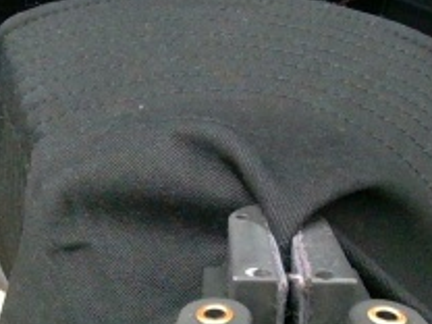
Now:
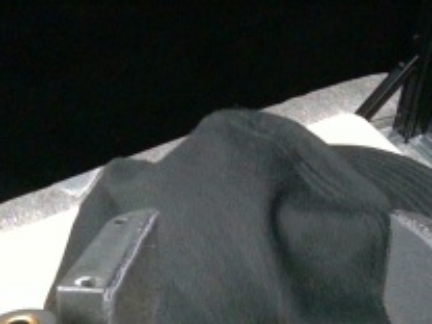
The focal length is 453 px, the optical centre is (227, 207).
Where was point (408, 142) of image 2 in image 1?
hidden
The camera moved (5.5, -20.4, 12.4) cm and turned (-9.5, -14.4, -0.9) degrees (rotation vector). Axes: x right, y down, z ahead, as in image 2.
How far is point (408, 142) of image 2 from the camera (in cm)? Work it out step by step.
In image 1: hidden, so can't triangulate
Depth by eye ≈ 152.2 cm
